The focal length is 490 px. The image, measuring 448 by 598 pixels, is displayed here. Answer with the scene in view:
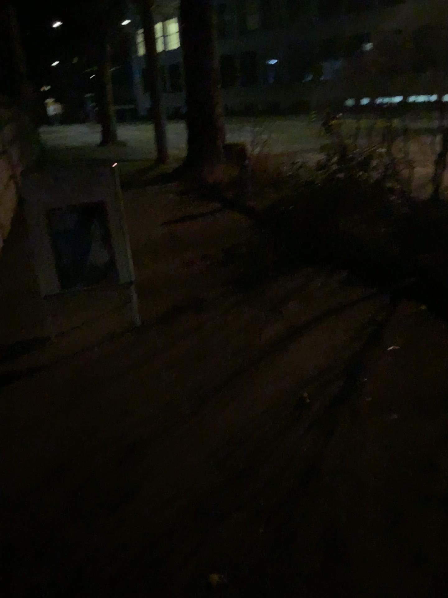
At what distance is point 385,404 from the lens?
8.12ft

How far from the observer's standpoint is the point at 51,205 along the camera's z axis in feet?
11.2

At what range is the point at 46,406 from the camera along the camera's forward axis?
8.88ft

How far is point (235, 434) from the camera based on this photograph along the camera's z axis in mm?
2344

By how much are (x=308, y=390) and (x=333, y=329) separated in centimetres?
82

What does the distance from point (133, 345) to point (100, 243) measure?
78 cm

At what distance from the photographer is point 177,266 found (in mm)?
4996

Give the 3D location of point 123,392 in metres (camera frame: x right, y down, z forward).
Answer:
(-0.56, 0.56, 2.79)

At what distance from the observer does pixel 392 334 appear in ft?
10.6

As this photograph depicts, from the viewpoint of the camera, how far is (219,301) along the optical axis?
4.06m

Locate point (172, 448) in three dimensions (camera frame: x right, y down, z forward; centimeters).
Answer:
(-23, 72, 227)

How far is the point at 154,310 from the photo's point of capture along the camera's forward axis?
3.97 m

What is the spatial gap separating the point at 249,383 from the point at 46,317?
77.8 inches

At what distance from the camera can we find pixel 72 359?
324 cm

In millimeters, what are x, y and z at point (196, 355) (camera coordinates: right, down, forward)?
(-173, 401, 3164)
